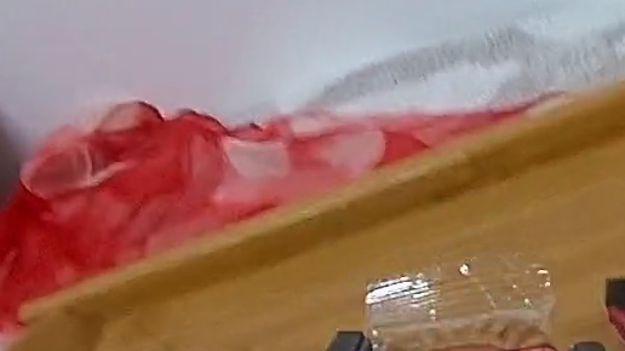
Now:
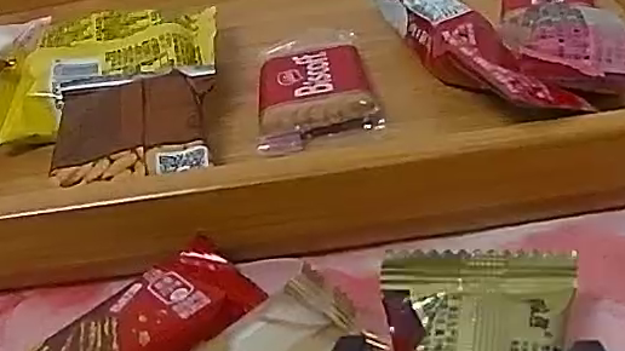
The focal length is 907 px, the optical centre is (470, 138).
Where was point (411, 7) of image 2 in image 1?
out of view
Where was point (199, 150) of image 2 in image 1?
out of view
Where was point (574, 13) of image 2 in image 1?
out of view
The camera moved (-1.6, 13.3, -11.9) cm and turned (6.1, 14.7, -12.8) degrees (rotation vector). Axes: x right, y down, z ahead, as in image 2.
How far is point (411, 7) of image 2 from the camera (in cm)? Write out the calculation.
In image 1: out of view, so can't triangulate
Estimated depth: about 31.0 cm
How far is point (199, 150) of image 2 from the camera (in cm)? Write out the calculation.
In image 1: out of view, so can't triangulate
Estimated depth: about 25.1 cm
